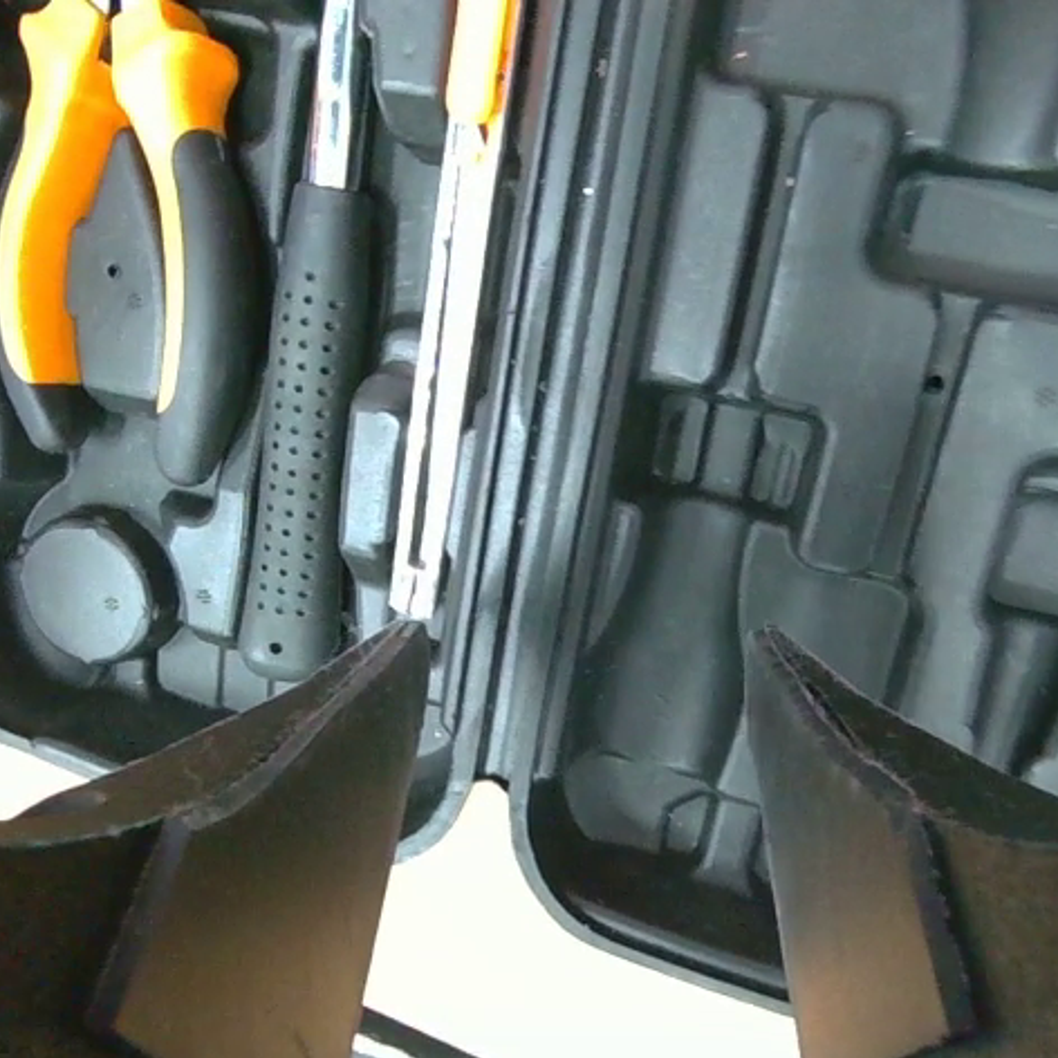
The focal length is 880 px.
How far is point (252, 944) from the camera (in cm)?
8.0
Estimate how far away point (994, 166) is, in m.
0.145
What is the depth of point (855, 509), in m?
0.156
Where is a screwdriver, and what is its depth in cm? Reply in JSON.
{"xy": [292, 628], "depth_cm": 18.9}
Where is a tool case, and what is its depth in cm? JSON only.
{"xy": [913, 323], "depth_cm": 14.8}
